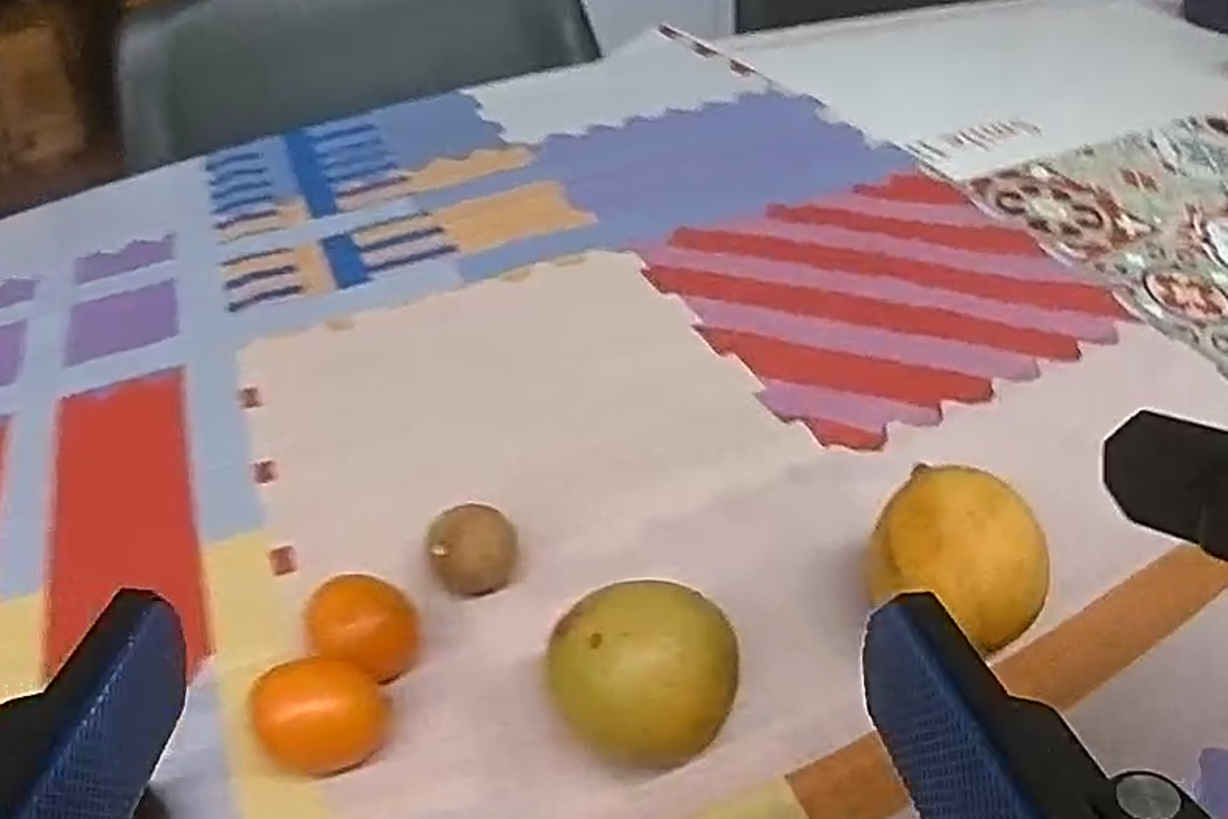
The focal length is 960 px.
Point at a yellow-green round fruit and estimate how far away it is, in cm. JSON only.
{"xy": [643, 665], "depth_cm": 21.9}
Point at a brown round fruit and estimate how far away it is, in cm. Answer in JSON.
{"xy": [470, 547], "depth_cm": 28.7}
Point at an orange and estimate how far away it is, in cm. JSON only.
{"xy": [315, 709], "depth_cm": 23.5}
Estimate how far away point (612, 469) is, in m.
0.342
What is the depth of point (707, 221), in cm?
48.8
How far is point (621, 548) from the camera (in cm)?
30.9
